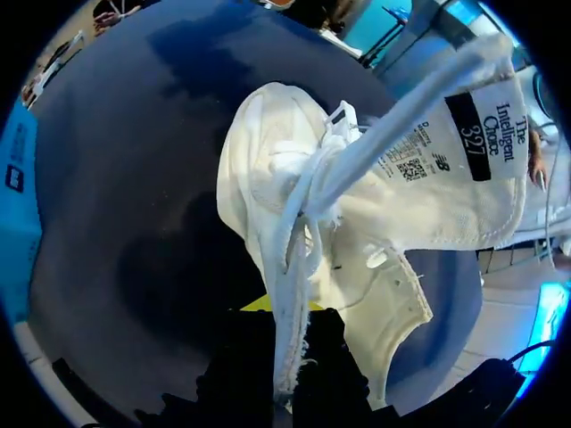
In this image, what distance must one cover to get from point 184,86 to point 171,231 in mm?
194

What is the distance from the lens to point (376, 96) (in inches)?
10.34

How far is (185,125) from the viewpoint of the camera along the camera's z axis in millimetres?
178

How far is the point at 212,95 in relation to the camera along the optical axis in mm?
189

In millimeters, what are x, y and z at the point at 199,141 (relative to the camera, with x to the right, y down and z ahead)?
(-93, -85, 180)

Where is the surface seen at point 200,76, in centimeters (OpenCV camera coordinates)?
(-11.7, -19.9, 18.8)

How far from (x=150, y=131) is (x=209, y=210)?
130mm

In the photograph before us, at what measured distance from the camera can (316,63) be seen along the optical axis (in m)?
0.239

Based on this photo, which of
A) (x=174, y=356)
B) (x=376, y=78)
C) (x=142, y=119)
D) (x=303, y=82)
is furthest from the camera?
(x=376, y=78)

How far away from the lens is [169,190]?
16.7 centimetres

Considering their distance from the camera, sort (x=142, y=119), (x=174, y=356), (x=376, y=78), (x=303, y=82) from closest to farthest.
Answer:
(x=174, y=356)
(x=142, y=119)
(x=303, y=82)
(x=376, y=78)

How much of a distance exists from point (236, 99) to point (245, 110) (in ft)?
0.075

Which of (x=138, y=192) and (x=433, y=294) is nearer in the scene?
(x=138, y=192)

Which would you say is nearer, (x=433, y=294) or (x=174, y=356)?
(x=174, y=356)

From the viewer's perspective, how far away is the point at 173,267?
0.159 meters

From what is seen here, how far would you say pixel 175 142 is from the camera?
0.567 feet

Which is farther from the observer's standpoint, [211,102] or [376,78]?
[376,78]

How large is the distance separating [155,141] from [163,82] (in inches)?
4.27

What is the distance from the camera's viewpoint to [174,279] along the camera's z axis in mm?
158

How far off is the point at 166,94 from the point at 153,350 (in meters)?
0.320

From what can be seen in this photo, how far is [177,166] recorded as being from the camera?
0.172 metres

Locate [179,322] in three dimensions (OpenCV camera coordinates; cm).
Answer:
(-10.7, 10.7, 15.2)

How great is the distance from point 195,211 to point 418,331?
394 mm
